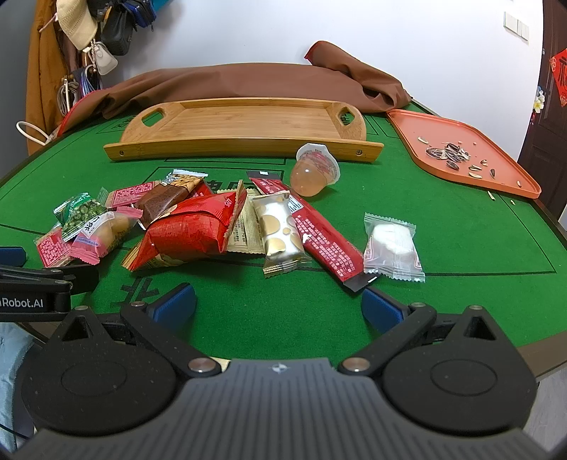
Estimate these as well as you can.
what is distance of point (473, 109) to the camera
89 centimeters from the camera.
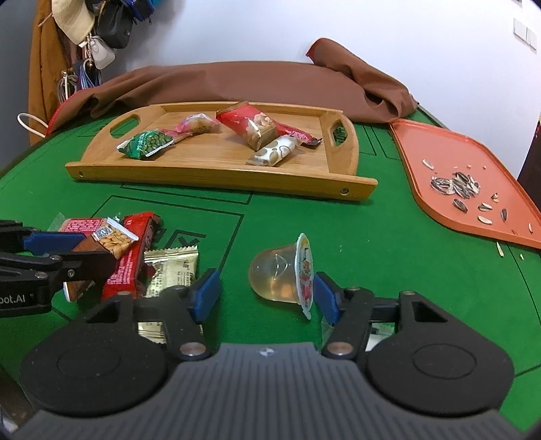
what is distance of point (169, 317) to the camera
7 centimeters from the camera.
